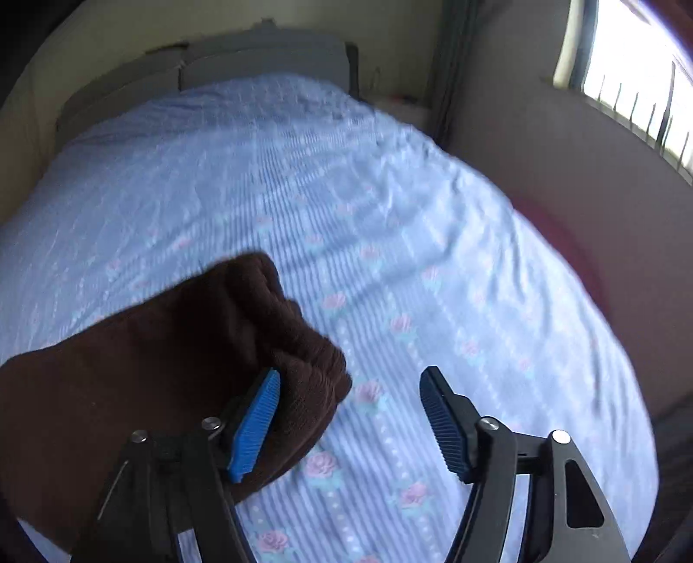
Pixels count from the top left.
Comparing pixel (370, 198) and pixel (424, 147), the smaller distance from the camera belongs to pixel (370, 198).
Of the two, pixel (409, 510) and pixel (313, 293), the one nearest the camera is pixel (409, 510).
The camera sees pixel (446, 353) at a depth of 224 mm.
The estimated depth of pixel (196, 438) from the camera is 61 mm.
